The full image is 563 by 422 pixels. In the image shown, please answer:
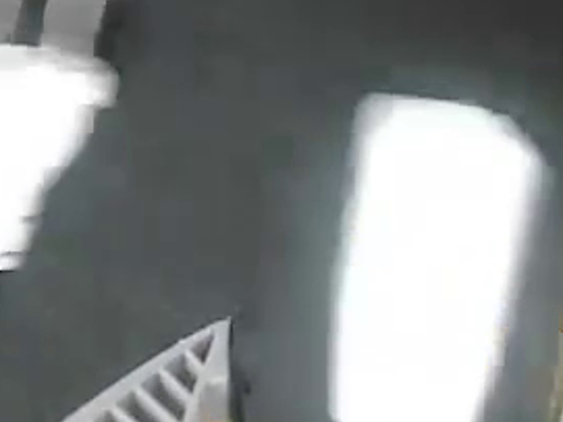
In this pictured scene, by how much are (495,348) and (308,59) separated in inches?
2.38

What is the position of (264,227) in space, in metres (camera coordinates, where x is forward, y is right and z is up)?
(0.167, -0.003, -0.003)

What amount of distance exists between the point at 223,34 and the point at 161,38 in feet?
0.036

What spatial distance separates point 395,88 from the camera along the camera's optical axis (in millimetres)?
161

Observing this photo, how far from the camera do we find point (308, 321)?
0.169 metres

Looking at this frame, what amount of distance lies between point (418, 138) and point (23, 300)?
7.7 cm

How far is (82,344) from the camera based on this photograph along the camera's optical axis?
0.174 metres

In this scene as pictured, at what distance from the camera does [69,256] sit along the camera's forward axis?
172 millimetres

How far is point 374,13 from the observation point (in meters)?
0.160

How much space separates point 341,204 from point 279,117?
1.9cm

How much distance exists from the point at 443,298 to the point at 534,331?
0.017 m

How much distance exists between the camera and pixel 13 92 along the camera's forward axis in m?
0.165

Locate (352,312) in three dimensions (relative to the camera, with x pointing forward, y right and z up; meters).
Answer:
(0.168, 0.013, -0.018)

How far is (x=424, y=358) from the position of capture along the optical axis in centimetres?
16.7

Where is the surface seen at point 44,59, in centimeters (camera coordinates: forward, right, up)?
(16.5, -4.0, 2.6)

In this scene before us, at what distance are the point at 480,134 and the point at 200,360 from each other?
6.8cm

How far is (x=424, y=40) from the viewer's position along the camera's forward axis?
0.159 meters

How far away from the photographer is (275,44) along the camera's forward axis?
0.163 metres
